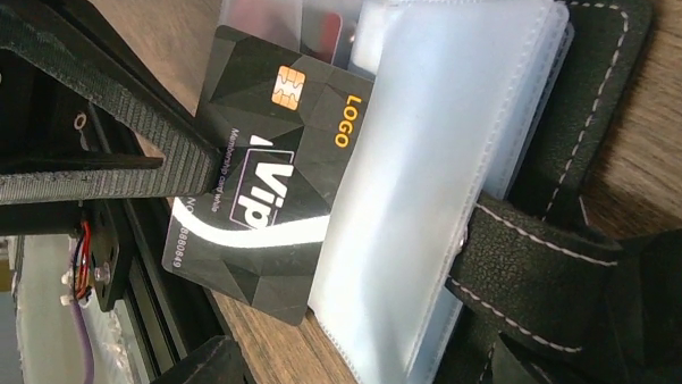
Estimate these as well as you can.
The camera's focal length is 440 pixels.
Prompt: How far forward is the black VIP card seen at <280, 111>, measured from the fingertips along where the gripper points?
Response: 5.8 cm

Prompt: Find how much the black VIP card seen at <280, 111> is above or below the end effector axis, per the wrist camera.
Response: up 4.0 cm

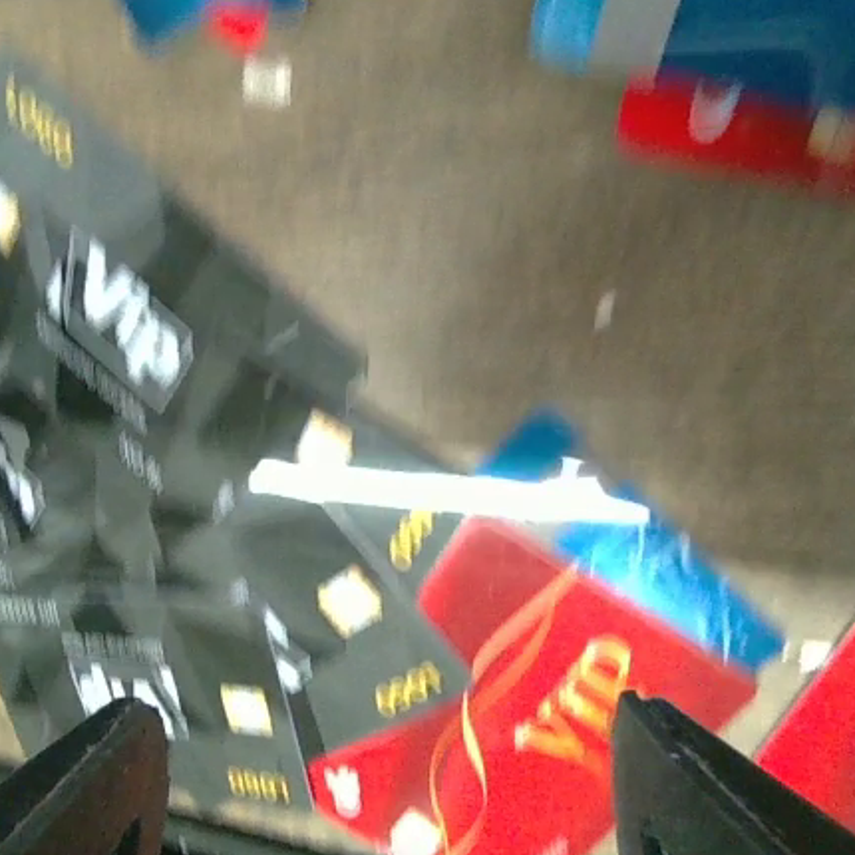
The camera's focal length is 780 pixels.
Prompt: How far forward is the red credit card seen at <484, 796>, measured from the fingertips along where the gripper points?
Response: 3.8 cm

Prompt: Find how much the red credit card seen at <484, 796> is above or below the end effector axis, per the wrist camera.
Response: down 5.2 cm

